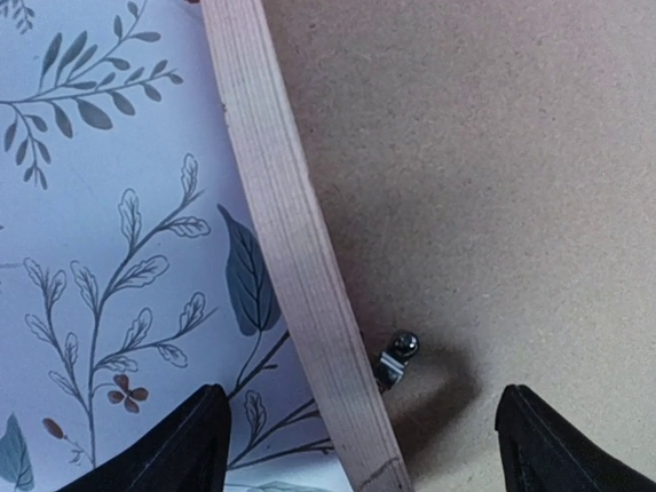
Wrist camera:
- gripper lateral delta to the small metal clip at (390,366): 0.007 meters to the right
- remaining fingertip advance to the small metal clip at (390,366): 0.009 meters
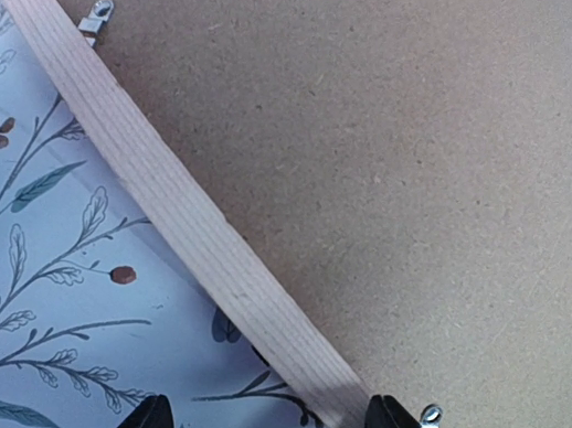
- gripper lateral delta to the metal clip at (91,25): 0.060 meters to the left
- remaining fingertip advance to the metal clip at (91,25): 0.060 meters
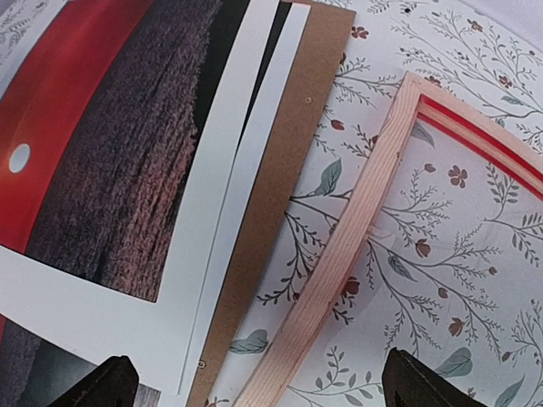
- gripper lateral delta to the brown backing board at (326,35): 0.057 meters to the right
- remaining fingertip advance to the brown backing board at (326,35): 0.192 meters
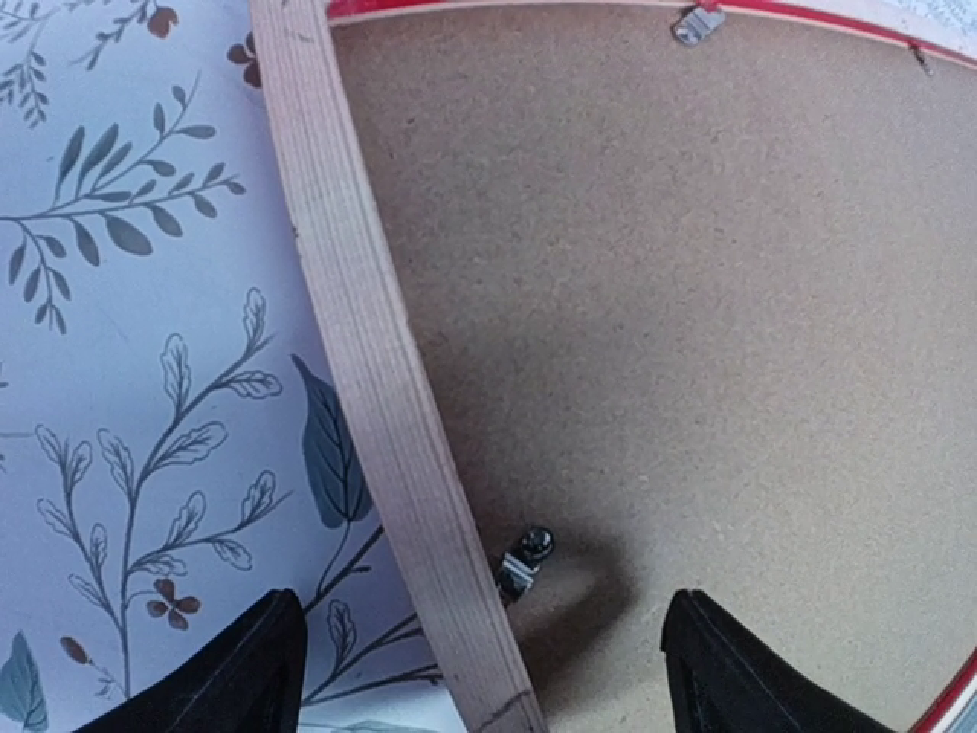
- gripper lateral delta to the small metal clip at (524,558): 0.008 meters to the right
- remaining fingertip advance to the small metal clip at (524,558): 0.011 meters
